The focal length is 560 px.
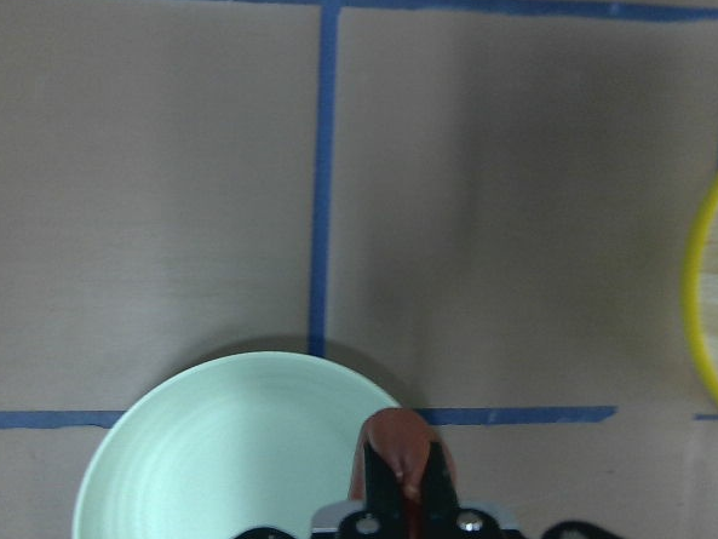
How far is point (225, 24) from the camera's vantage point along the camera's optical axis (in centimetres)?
31.4

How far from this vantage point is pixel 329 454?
1.069 feet

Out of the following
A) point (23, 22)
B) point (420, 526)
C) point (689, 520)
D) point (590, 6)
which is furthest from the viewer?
point (689, 520)

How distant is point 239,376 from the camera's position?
0.310 metres

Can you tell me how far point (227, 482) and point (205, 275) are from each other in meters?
0.120

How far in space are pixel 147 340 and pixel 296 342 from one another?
0.277ft

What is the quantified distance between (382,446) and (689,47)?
0.322m

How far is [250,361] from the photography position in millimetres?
301

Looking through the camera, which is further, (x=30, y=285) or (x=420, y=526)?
(x=30, y=285)

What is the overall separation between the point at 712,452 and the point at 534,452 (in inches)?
4.61

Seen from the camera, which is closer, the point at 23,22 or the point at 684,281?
the point at 23,22

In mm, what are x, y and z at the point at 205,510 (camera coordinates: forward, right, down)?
(321, -89, 139)

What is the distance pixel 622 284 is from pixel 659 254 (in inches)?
1.13

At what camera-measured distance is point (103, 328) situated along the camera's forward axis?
31.7cm

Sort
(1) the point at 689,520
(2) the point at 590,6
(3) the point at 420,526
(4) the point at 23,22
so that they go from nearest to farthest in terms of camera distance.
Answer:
1. (3) the point at 420,526
2. (4) the point at 23,22
3. (2) the point at 590,6
4. (1) the point at 689,520

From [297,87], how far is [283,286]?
113mm

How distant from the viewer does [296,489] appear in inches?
12.80

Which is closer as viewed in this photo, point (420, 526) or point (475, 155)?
point (420, 526)

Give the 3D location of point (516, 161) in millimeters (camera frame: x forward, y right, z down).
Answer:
(332, 93, -63)

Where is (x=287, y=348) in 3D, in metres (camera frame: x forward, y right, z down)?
(0.326, -0.042, 0.046)

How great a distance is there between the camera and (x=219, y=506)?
0.322 m

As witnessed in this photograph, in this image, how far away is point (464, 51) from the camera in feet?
1.068

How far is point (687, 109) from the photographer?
339 mm
